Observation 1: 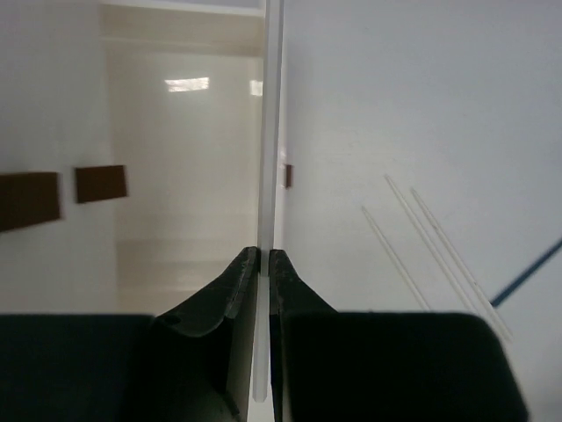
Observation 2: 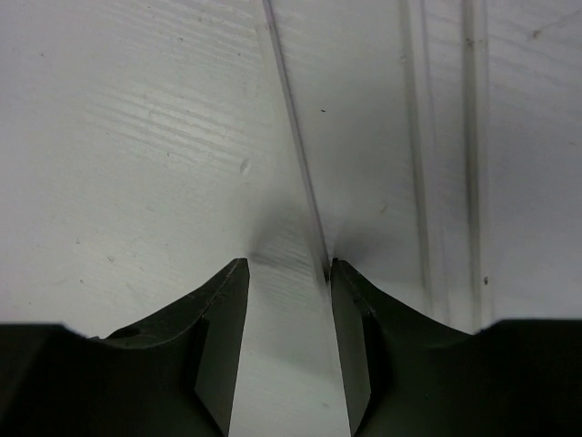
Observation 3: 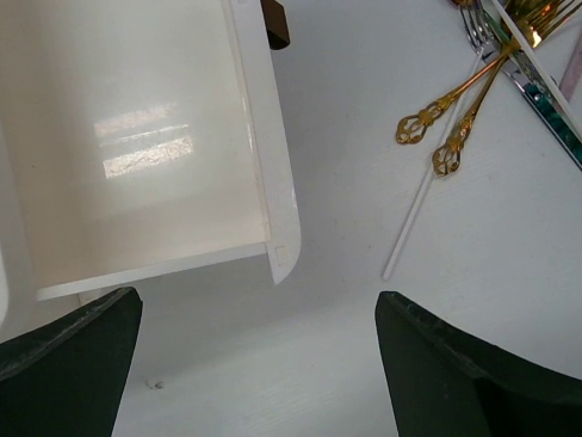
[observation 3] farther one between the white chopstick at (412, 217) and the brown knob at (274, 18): white chopstick
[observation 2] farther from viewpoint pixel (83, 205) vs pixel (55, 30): pixel (83, 205)
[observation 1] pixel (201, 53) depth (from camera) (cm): 30
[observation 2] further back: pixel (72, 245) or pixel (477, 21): pixel (72, 245)
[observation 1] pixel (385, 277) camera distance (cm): 38
